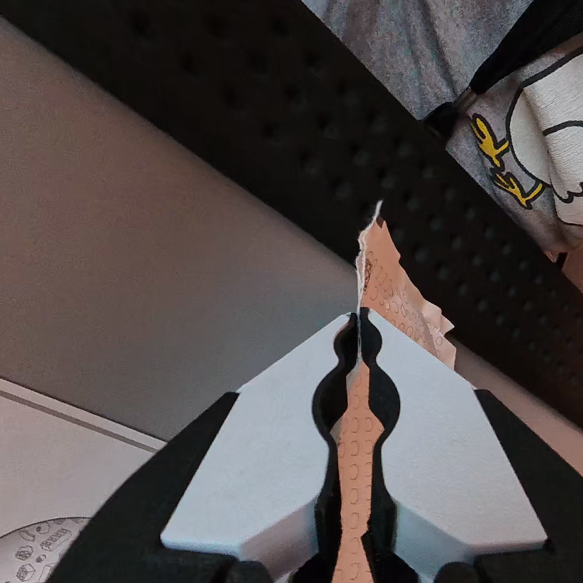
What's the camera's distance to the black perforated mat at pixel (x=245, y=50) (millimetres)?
226 mm
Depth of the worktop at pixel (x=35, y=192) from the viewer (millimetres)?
207 mm
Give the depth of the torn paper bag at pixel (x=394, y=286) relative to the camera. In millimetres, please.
173 mm
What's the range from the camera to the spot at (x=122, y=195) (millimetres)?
218 mm
